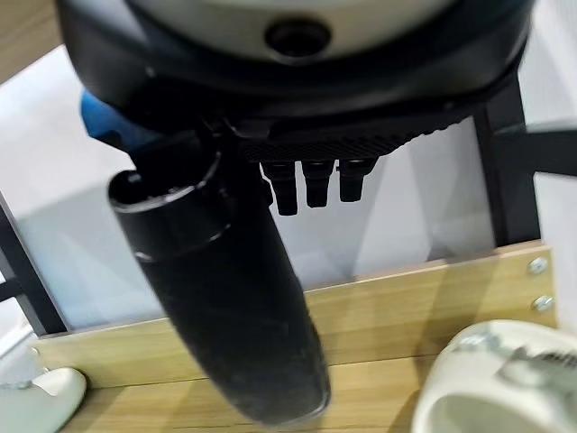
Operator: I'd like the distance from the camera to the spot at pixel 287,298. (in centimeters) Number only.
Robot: 8.0
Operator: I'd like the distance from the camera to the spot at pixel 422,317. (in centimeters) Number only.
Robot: 25.2
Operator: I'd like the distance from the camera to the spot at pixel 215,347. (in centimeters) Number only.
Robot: 7.3
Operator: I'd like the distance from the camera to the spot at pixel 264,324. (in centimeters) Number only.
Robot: 7.5
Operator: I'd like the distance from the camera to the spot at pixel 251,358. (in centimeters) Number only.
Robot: 7.8
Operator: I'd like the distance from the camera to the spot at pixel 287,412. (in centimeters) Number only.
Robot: 9.3
